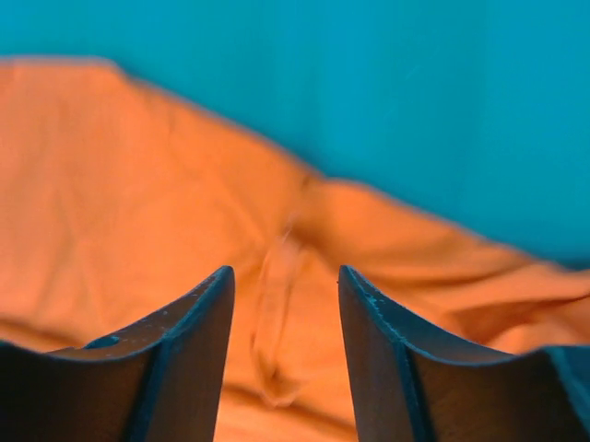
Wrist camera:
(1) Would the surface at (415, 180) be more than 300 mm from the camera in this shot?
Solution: No
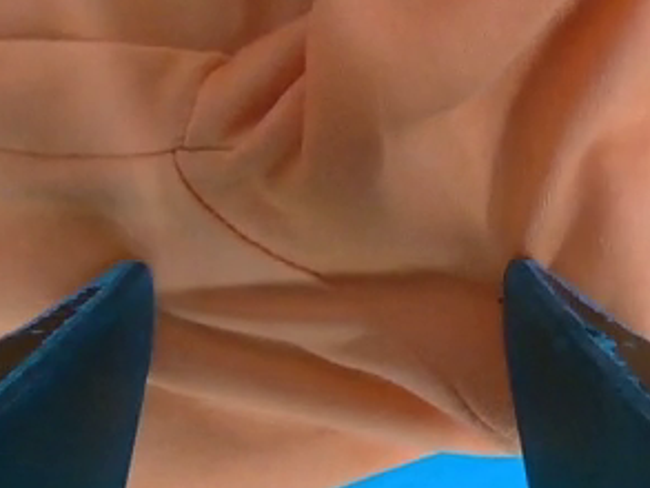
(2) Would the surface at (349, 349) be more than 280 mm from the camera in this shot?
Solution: No
